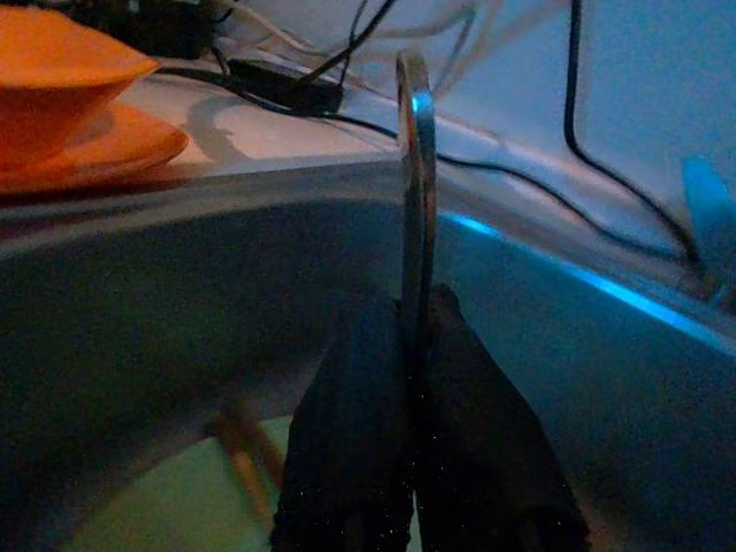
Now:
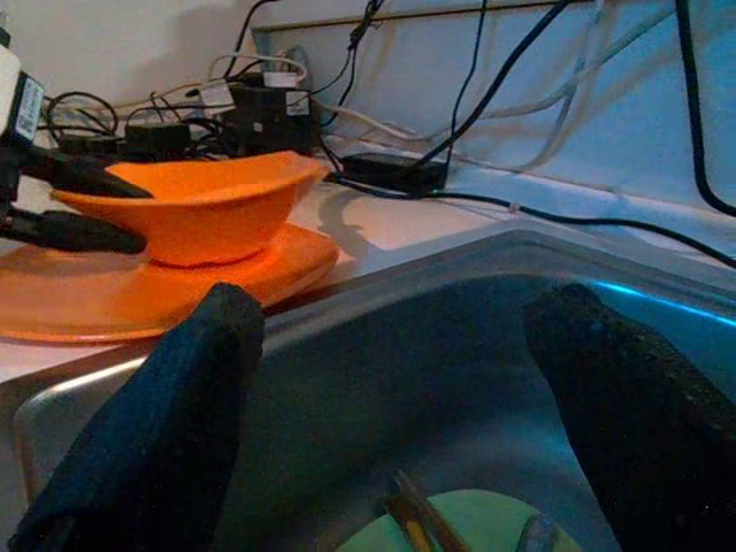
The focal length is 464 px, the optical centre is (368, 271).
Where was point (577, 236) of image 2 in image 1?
[453, 175]
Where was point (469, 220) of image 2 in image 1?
[351, 144]
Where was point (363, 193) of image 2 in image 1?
[247, 101]
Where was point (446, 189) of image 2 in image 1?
[338, 113]
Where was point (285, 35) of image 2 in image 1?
out of view
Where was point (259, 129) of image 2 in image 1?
[134, 9]
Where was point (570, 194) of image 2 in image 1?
[455, 134]
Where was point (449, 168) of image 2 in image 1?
[343, 91]
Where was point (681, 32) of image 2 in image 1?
out of view
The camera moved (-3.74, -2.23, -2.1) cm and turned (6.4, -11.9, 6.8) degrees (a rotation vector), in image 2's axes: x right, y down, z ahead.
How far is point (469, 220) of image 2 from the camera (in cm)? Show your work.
In image 1: (351, 144)
Lens distortion: small
With the camera's turn undone = (351, 144) rotated by (-6.4, 11.9, -6.8) degrees = (435, 194)
Parallax in x = 435 - 469 = -34 px
Pixels from centre = 435 - 368 = 67 px
Depth = (focal length * move right - pixels from centre * move ahead) / parallax = (464 * (-3.74) - 67 * (-2.1)) / (-34) = (-1735.36 - (-140.7)) / (-34) = -1594.66 / (-34) = 46.9 cm
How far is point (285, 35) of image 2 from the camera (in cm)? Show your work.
In image 1: out of view, so can't triangulate
Depth: about 77.9 cm
